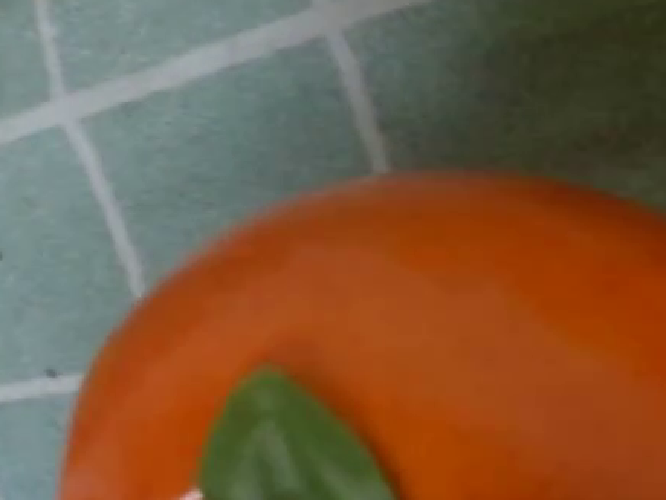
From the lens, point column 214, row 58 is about 19.6 centimeters away.
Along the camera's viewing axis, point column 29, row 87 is 22.1 centimeters out.
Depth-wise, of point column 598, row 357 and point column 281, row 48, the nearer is point column 598, row 357.
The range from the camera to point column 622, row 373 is 9.7 centimeters.
